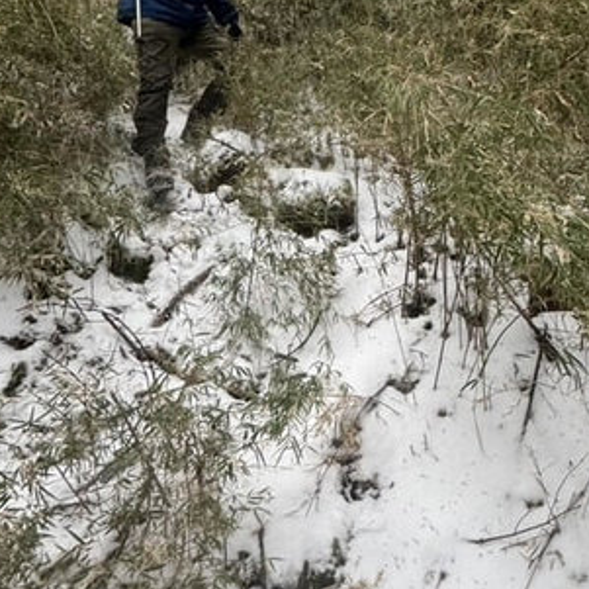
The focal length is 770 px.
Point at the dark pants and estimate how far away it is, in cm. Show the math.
Pixel: (163, 73)
Endpoints: (143, 157), (194, 28)
Span in pixels = √((194 − 143)² + (157 − 28)²) = 139 px
Actual span ≈ 58.1 cm
Distance from the camera = focal length × actual span / span in pixels = 770 × 58.1 / 139 = 321.8 cm
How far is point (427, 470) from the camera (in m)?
2.347
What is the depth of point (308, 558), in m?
2.198
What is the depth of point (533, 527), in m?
2.225
